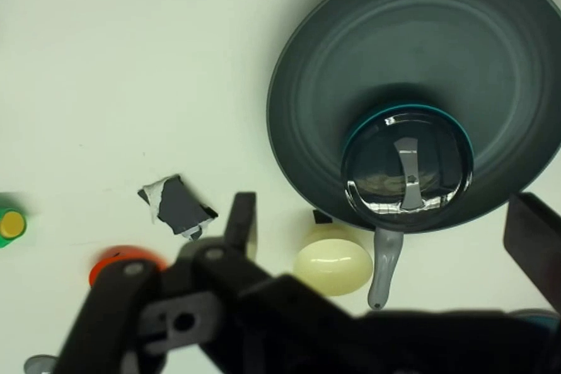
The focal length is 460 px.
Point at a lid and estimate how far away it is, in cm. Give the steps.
Position in the image: (406, 174)
Opposite edges: (353, 207), (456, 122)
Apparent size = √((456 - 353)² + (207 - 122)²) = 134 px
Physical size ≈ 11.5 cm
Distance = focal length · physical size / apparent size = 460 · 11.5 / 134 = 39.5 cm
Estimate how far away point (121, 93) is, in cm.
41.8
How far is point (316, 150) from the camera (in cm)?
43.2
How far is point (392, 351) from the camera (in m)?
0.076
